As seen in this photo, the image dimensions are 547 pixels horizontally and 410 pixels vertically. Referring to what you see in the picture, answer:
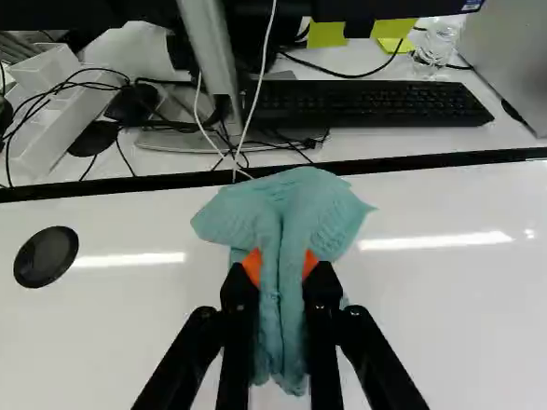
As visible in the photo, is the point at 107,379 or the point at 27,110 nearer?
the point at 107,379

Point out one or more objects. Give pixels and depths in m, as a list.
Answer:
- green towel (286, 228): 0.139 m

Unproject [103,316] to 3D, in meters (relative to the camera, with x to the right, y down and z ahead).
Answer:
(-0.206, 0.135, 0.266)

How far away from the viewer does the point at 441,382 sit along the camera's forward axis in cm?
21.8

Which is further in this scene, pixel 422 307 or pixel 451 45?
pixel 451 45

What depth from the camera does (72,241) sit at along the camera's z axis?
0.318 metres

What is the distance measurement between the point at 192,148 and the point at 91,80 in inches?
9.34

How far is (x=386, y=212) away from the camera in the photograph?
12.88 inches

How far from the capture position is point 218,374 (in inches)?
9.34

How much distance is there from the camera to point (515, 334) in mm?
237

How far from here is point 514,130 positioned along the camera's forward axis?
39.8 centimetres

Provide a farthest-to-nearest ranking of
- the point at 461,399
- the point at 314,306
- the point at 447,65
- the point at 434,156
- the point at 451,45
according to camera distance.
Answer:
the point at 447,65
the point at 451,45
the point at 434,156
the point at 461,399
the point at 314,306

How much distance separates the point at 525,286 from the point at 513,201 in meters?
0.137

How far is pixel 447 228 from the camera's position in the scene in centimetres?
31.0

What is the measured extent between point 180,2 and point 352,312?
1.036 feet

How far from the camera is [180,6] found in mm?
235

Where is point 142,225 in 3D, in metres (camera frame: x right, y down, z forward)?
(-0.192, 0.030, 0.330)

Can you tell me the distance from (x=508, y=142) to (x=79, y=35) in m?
0.818
